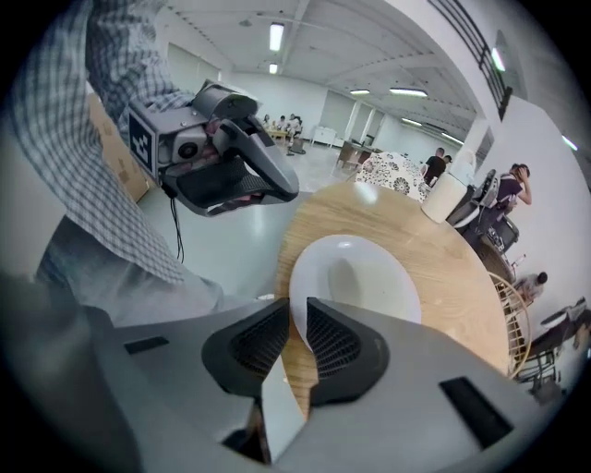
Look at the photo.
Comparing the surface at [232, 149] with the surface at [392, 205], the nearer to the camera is the surface at [232, 149].
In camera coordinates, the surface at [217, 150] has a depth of 13 cm.
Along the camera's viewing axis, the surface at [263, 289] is 86 cm out.
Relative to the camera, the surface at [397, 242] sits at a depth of 20 cm.
